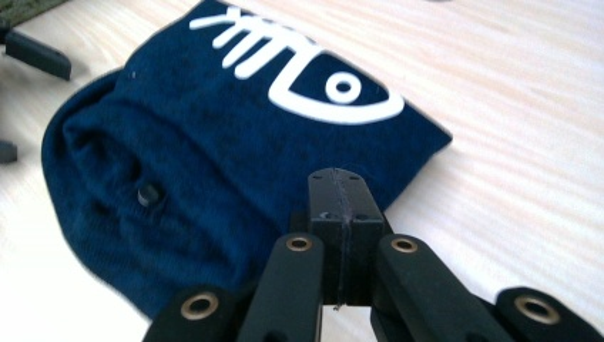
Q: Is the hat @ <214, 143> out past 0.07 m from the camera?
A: yes
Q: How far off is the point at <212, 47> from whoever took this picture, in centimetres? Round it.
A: roughly 21 cm
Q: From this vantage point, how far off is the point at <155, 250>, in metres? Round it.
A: roughly 0.16 m
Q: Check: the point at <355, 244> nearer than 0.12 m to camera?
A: yes
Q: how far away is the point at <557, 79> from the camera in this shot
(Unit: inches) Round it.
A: roughly 8 in
